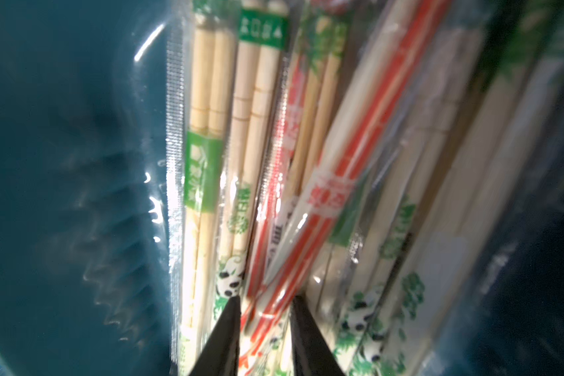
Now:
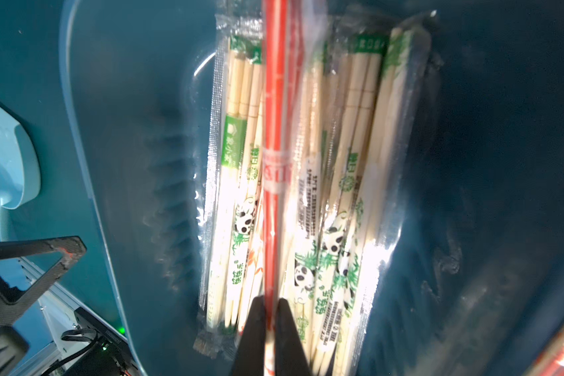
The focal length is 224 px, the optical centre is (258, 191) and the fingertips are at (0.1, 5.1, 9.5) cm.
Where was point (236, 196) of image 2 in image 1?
[212, 252]
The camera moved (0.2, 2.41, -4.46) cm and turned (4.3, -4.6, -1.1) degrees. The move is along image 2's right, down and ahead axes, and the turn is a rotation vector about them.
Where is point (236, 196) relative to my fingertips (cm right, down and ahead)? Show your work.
Same point in image 1: (212, 252)
Lens distortion: small
Without the rotation = (212, 252) rotated by (-4.3, 4.6, 1.1) degrees = (228, 269)
Shift in y = 269 - 196 = 73 px
Pixels from centre = 269 - 191 = 78 px
Depth = (focal length · move down - pixels from centre · move ahead) / shift = (224 · 2.41 - 78 · (-4.46)) / 73 = (539.84 - (-347.88)) / 73 = 887.72 / 73 = 12.2 cm
Right of the camera = (x - centre x) · depth / focal length = (236 - 258) · 12.2 / 224 = -1.2 cm
Down from the camera = (y - centre y) · depth / focal length = (196 - 191) · 12.2 / 224 = 0.3 cm
Offset = (right, down, depth) - fingertips = (-1.2, 0.3, 12.2) - (0.1, 5.1, 9.5) = (-1.3, -4.8, 2.7) cm
Would closing now pinch that exact spot? no
